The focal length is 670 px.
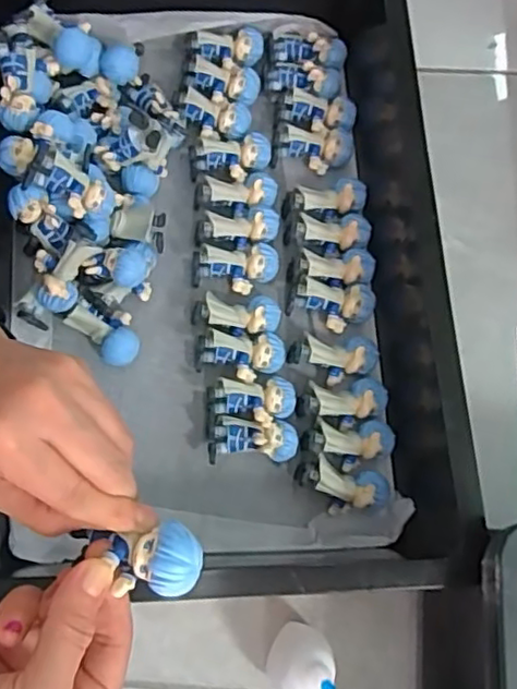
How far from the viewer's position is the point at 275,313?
492 mm

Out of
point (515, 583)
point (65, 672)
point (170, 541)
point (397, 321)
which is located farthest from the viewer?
point (397, 321)

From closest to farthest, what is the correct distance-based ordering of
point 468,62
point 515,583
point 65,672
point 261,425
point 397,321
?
point 65,672 < point 515,583 < point 261,425 < point 397,321 < point 468,62

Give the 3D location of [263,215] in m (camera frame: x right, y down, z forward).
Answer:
(0.000, -0.096, 0.506)

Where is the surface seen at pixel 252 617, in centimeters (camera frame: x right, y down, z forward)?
(-0.7, 18.8, 46.3)

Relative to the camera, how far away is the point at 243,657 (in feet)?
1.493

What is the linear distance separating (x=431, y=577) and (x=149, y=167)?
0.340 m

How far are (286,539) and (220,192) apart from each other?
255 millimetres

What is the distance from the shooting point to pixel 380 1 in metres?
0.536

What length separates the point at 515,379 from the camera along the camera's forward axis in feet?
1.768

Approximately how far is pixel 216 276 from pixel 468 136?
0.836ft

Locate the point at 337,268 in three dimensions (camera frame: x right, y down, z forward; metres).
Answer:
(0.054, -0.055, 0.505)

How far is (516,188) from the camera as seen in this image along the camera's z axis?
58.9cm

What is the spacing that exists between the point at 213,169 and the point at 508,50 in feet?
0.954

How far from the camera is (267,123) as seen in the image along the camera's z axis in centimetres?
55.4

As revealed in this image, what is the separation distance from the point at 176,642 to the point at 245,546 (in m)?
0.081

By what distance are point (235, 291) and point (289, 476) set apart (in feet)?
0.459

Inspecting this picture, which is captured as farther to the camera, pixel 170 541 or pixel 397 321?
pixel 397 321

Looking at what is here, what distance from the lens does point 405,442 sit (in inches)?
19.38

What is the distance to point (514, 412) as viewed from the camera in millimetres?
533

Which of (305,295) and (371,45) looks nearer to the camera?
(305,295)

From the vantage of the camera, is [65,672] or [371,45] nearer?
[65,672]

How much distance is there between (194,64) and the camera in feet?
1.758
